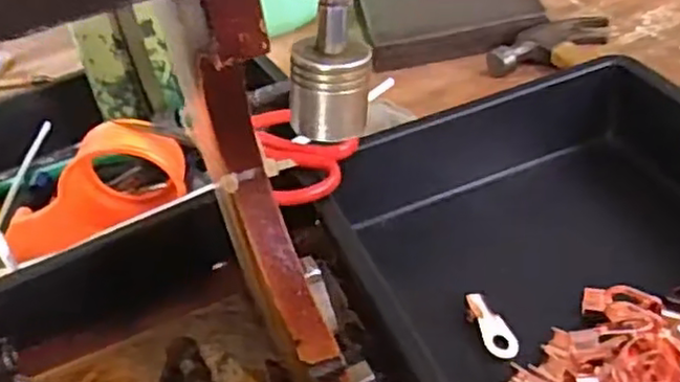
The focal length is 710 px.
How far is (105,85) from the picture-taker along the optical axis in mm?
535

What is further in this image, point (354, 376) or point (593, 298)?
point (593, 298)

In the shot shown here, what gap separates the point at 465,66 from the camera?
2.086 feet

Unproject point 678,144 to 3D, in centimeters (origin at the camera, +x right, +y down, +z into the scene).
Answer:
(22.6, -3.1, 47.0)

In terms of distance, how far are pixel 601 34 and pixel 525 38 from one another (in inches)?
2.84

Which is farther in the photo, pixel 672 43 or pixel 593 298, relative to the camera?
pixel 672 43

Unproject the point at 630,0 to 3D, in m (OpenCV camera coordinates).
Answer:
(0.286, -0.188, 0.691)

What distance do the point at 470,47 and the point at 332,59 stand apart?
1.460ft

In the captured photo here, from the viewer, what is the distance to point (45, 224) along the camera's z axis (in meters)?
0.47

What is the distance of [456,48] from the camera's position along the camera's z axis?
2.106 feet

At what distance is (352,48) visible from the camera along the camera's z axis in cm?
22.2

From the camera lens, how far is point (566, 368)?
0.36 meters

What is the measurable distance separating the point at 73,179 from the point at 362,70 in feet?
0.98

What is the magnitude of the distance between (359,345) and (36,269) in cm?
18.4

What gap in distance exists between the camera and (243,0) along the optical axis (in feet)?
0.60

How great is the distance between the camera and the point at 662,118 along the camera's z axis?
47.9 cm

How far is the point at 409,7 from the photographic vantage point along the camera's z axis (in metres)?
0.70

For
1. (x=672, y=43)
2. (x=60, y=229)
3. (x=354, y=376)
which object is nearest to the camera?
(x=354, y=376)

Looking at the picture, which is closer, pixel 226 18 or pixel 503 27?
pixel 226 18

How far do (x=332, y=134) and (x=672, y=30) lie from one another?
1.699 ft

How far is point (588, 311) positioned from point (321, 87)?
241 mm

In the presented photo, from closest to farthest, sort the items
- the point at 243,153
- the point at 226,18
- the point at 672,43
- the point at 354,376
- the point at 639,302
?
the point at 226,18
the point at 243,153
the point at 354,376
the point at 639,302
the point at 672,43

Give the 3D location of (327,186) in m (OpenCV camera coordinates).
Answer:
(-0.007, -0.003, 0.410)
